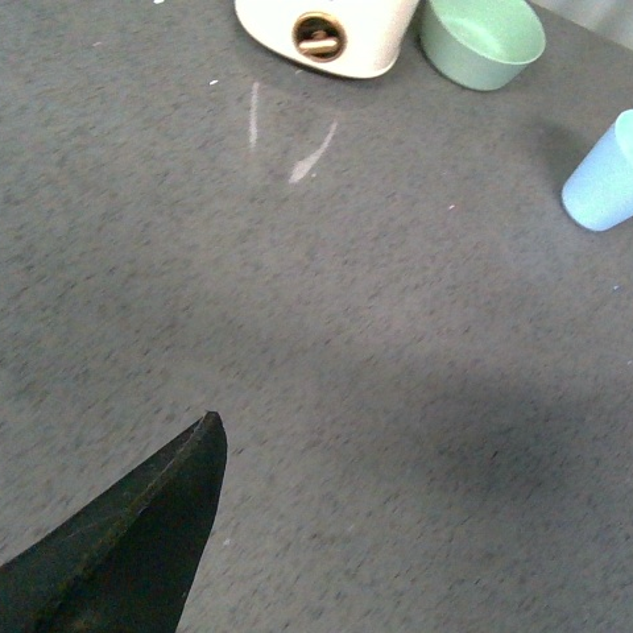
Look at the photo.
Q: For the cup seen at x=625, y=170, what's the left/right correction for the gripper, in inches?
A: right by 6.7
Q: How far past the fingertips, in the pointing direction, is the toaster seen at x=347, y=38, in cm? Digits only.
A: 35.5
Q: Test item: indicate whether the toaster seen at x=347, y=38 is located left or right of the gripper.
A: left
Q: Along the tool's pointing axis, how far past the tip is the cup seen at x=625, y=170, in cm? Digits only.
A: 31.1
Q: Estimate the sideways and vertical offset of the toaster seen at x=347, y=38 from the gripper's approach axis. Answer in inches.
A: left by 1.4 / up by 2.3
